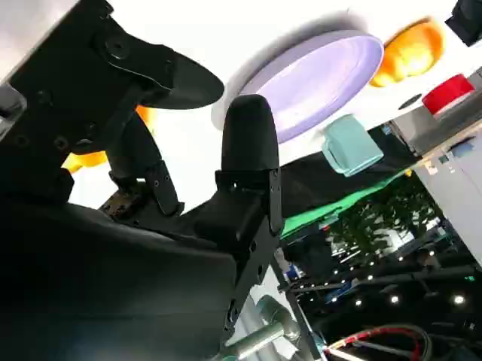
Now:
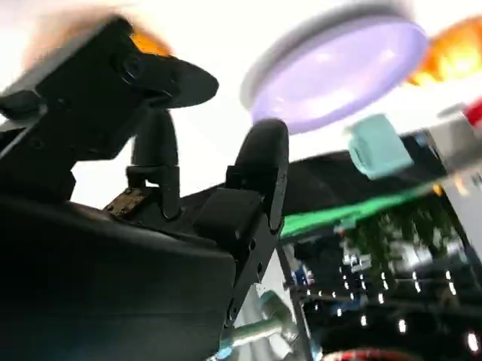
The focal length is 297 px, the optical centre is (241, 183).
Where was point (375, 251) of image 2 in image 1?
[360, 240]
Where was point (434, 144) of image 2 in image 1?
[398, 131]
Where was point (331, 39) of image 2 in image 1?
[298, 59]
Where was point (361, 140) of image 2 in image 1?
[334, 141]
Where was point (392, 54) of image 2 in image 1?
[352, 63]
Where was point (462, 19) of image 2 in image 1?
[408, 25]
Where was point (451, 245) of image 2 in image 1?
[429, 222]
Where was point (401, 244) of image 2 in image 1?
[384, 230]
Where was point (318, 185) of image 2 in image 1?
[298, 187]
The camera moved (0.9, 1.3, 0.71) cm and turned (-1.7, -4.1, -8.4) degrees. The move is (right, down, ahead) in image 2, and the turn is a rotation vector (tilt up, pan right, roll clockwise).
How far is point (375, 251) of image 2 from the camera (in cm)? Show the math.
Same point in image 1: (360, 240)
Lens distortion: small
Corrected for the turn = (360, 240) rotated by (1.7, 4.1, 8.4) degrees = (375, 251)
Disparity in x = 375 - 375 = 0 px, too small to triangulate
Depth ~ 377.7 cm
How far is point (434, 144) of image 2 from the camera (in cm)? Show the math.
Same point in image 1: (398, 131)
Lens distortion: small
Corrected for the turn = (398, 131) rotated by (1.7, 4.1, 8.4) degrees = (434, 146)
Disparity in y = 146 - 144 = 2 px, too small to triangulate
Depth ~ 116.4 cm
